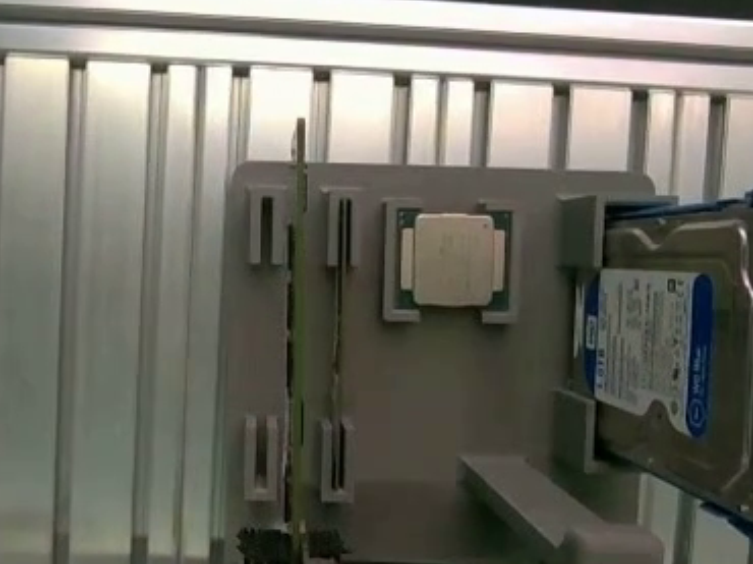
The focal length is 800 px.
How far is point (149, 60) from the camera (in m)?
0.391
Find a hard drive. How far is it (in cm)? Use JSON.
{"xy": [715, 304], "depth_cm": 27.3}
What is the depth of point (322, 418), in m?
0.391
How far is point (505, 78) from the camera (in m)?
0.396
